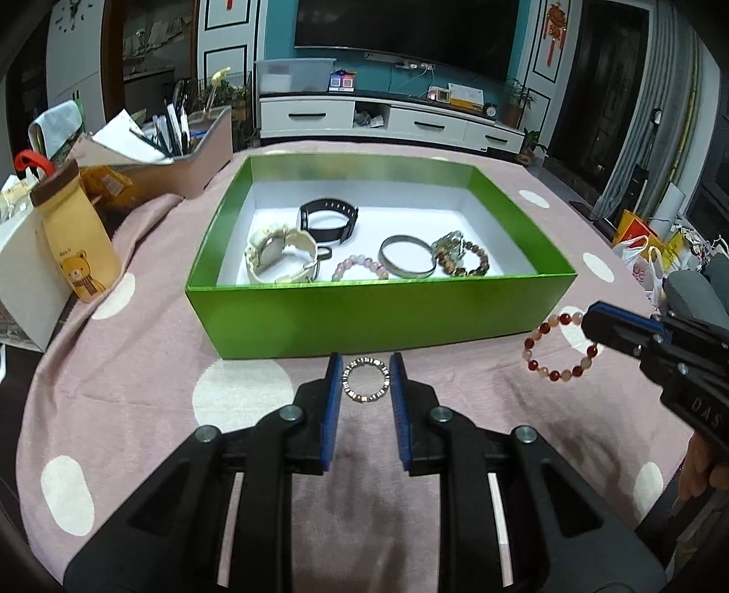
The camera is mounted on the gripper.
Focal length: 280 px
Which is closer: the pen-filled organizer at <181, 150>, the white TV cabinet at <387, 117>? Use a full sentence.
Out of the pen-filled organizer at <181, 150> and the white TV cabinet at <387, 117>, closest to the camera is the pen-filled organizer.
Distance to the surface at <540, 146> exceeds distance to the surface at <473, 186> by how much? Use a full sentence.
The difference in camera distance, the surface at <540, 146> minus the surface at <473, 186>, is 175.1 cm.
How far does the camera sit from the open green box at <377, 314>? Use a full sentence.
From where the picture was taken, the open green box at <377, 314> is about 16.4 cm away.
What's the as-the-crow-flies distance from the cream watch at <278, 255> to the open green box at <377, 314>? Use a full sentence.
The distance of the cream watch at <278, 255> from the open green box at <377, 314> is about 12.8 cm.
